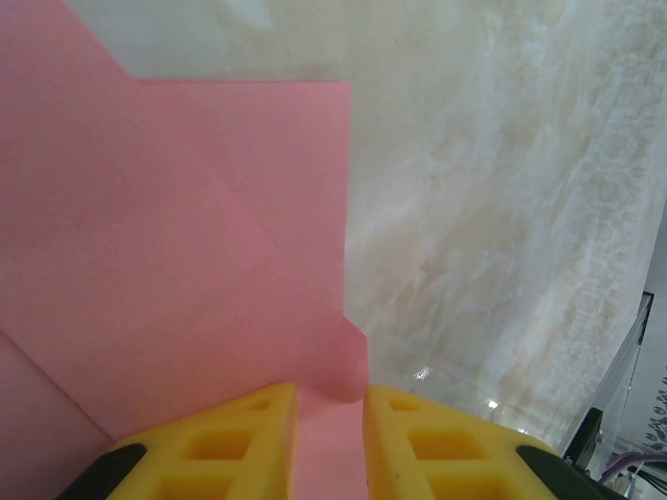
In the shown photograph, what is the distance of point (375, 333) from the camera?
0.369 feet

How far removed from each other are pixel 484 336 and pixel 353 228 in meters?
0.101

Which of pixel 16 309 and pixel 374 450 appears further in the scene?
pixel 374 450

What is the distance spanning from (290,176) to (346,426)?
7.1 centimetres

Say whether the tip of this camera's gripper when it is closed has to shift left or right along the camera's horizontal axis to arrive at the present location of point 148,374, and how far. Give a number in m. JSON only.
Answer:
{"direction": "left", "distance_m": 0.031}

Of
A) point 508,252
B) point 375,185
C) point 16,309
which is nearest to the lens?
point 16,309

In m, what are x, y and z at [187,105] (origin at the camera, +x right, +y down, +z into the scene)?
(-0.021, -0.022, 0.061)

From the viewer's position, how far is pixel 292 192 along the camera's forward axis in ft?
0.261

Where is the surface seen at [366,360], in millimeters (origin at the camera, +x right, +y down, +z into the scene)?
(11, 29, 111)

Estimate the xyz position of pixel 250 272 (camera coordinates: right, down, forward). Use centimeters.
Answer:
(-1.4, 0.4, 7.7)

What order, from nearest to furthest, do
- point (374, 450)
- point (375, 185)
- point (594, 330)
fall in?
1. point (374, 450)
2. point (375, 185)
3. point (594, 330)

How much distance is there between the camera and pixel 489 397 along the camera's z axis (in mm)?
191

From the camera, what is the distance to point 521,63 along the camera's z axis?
0.132m

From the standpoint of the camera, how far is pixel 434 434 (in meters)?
0.070

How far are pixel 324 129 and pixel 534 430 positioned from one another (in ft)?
0.895

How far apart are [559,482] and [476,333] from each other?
110 mm

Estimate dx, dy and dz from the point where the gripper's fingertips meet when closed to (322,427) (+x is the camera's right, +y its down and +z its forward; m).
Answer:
(-0.002, 0.010, 0.010)

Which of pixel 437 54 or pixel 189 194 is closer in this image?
pixel 189 194

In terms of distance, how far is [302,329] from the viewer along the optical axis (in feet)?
0.297

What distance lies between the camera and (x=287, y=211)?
8.0 centimetres

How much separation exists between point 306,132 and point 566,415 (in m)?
0.363

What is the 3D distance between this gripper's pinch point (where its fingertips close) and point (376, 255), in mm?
37

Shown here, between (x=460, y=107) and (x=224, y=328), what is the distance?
0.087 metres

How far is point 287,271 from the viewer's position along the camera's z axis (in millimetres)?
83

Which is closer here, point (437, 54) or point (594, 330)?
point (437, 54)

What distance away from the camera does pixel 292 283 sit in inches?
3.36

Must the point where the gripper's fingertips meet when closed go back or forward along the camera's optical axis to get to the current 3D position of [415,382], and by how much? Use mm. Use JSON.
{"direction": "forward", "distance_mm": 42}
